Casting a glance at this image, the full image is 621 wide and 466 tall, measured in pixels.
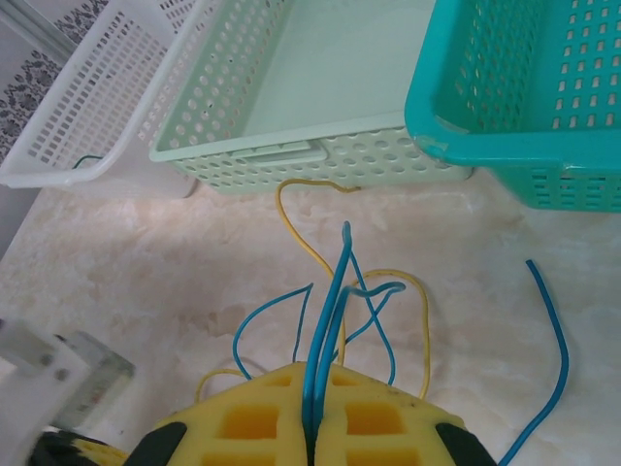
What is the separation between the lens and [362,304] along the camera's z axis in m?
0.254

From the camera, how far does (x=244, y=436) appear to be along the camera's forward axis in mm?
72

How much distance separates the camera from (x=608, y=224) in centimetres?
20.2

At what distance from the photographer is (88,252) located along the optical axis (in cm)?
46.7

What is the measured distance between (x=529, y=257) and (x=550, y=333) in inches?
1.70

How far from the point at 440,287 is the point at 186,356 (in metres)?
0.208

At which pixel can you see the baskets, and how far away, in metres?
(281,153), 0.268 metres

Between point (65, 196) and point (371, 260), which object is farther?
point (65, 196)

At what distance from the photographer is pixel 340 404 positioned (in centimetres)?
7.1

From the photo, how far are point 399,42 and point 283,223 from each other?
0.652 ft

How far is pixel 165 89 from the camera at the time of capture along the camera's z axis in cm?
33.0

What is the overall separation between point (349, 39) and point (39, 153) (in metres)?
0.396

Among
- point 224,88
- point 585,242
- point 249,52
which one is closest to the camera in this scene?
point 585,242

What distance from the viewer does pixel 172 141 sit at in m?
0.334

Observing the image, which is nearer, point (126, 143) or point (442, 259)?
point (442, 259)

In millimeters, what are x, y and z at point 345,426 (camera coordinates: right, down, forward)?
(6, 32, 64)

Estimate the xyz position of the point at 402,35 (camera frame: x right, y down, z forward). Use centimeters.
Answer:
(8.4, -18.6, 34.9)

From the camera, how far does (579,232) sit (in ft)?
0.681
